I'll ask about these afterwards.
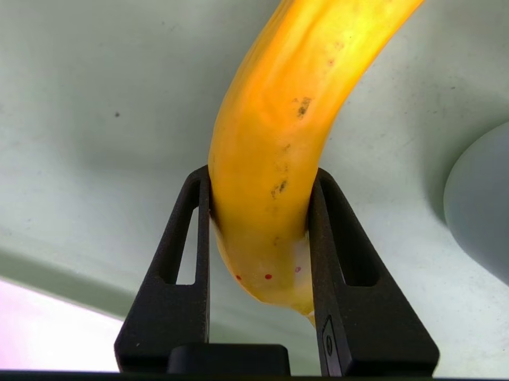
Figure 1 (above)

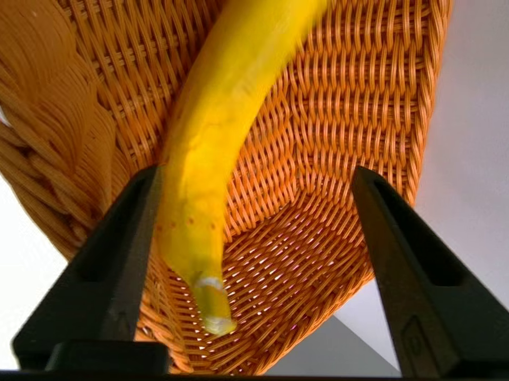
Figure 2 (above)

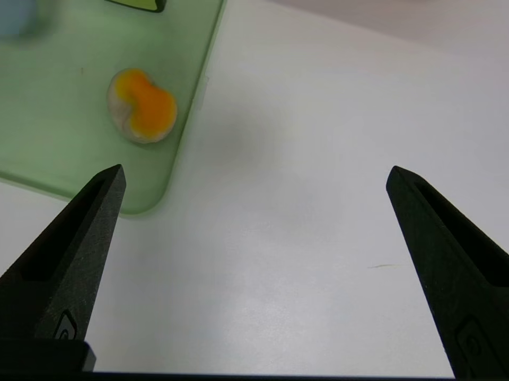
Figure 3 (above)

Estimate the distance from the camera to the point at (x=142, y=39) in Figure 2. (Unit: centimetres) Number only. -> 16.2
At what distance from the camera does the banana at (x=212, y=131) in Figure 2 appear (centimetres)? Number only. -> 16.8
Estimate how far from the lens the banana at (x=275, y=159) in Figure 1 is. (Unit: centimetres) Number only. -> 10.7
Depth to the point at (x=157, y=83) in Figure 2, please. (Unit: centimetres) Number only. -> 17.5
